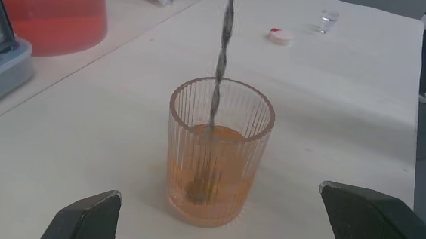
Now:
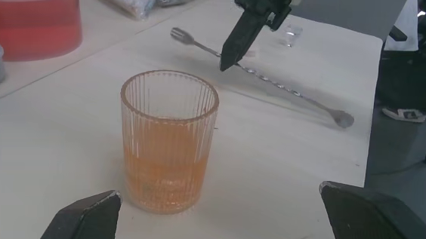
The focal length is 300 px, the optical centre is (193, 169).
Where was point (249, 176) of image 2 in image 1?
[291, 182]
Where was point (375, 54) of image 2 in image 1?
[418, 40]
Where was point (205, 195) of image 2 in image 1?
[246, 204]
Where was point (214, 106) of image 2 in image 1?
[268, 120]
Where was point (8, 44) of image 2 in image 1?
[36, 40]
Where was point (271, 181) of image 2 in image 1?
[314, 188]
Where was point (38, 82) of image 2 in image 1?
[66, 79]
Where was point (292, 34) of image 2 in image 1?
[327, 19]
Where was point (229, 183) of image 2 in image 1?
[270, 191]
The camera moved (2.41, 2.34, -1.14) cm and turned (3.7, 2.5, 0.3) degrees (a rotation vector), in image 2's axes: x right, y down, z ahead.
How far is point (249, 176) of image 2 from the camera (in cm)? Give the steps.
In image 1: (291, 182)
Lens distortion: small
Corrected for the turn = (291, 182) rotated by (-3.7, -2.5, -0.3) degrees = (277, 201)
Disparity in x = 277 - 249 = 28 px
Pixels from centre = 277 - 193 = 84 px
Depth = (focal length * move right - pixels from centre * move ahead) / disparity = (300 * 2.41 - 84 * (-1.14)) / 28 = (723 - (-95.76)) / 28 = 818.76 / 28 = 29.2 cm
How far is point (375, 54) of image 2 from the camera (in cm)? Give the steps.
In image 1: (418, 40)
Lens distortion: too large to triangulate
Depth by eye ≈ 55.4 cm
